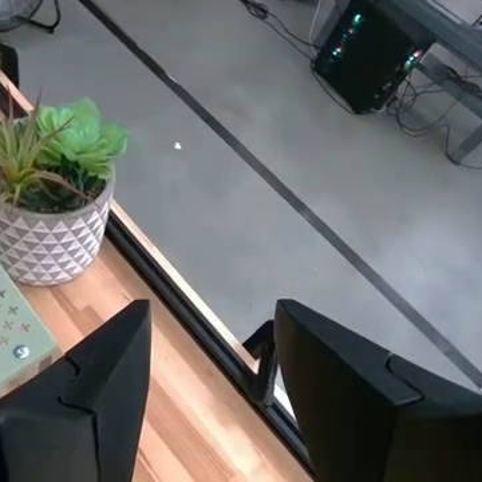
To line the gripper up with the small green potted plant near (43, 188), it needs to move 13 centimetres to the left.
Along where the gripper points, the separation between its tips and the small green potted plant near (43, 188) is 26 centimetres.
